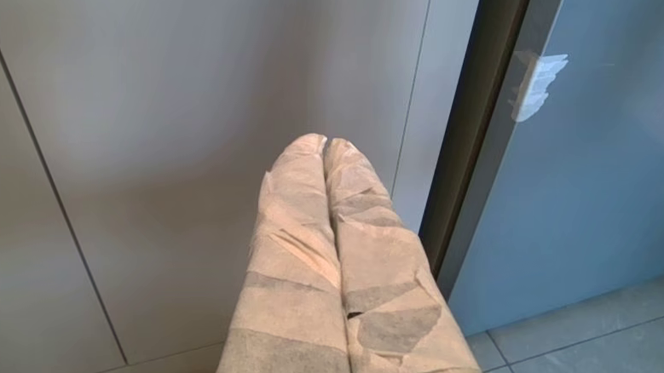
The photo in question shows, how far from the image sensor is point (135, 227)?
0.726m

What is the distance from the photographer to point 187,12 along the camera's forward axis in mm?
546

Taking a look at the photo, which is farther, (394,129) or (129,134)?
(394,129)

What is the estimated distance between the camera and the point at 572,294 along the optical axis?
120.1cm

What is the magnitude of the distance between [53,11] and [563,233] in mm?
849

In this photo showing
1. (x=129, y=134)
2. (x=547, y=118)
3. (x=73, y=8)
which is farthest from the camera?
(x=547, y=118)

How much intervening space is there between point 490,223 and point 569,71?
0.270 metres

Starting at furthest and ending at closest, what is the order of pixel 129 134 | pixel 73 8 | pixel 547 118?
pixel 547 118 → pixel 129 134 → pixel 73 8

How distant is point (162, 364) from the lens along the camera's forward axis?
3.238ft

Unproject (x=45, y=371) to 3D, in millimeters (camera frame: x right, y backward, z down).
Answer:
(-469, -874, 303)

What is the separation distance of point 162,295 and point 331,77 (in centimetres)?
43.2

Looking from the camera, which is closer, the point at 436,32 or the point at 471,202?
the point at 436,32

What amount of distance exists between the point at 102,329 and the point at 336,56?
0.560m

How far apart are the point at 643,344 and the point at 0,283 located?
119.3 centimetres

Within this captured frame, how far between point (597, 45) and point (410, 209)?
362mm

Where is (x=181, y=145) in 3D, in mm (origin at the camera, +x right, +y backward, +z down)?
(-183, -659, -50)

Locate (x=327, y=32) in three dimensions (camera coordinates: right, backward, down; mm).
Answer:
(-8, -630, -172)

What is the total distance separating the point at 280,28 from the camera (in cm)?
60.1

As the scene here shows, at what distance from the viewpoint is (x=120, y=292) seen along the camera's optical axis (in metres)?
0.804

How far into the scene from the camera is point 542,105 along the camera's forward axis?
72.9cm

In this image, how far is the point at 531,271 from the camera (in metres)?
1.054

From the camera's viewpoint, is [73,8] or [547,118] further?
[547,118]

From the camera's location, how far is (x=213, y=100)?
24.91 inches
